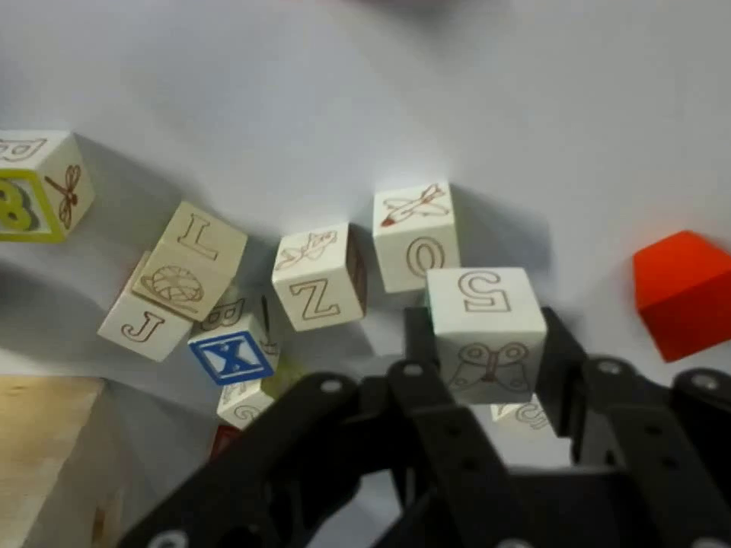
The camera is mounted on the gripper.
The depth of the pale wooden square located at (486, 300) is 160 mm.
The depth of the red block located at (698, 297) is 213 mm.
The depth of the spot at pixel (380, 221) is 213 mm.
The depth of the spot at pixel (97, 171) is 227 mm.
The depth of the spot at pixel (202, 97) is 207 mm.
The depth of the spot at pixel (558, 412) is 139 mm.
